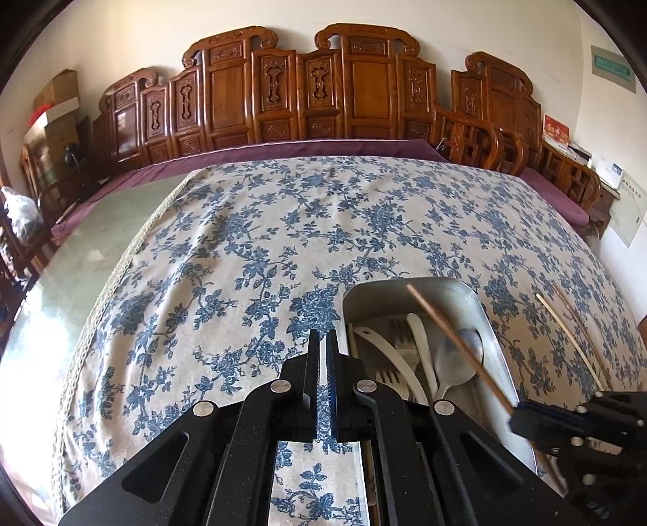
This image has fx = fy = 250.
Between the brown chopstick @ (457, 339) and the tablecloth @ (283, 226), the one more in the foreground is the brown chopstick.
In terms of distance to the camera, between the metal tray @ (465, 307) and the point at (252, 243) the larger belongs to the point at (252, 243).
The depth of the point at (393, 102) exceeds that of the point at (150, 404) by 80 centimetres.
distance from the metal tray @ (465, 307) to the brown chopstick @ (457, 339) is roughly 4 centimetres
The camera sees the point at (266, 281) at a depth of 28 centimetres.
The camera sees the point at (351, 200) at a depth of 40 centimetres.
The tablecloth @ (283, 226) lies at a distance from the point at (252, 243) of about 5 centimetres.
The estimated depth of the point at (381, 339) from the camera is 20 centimetres.
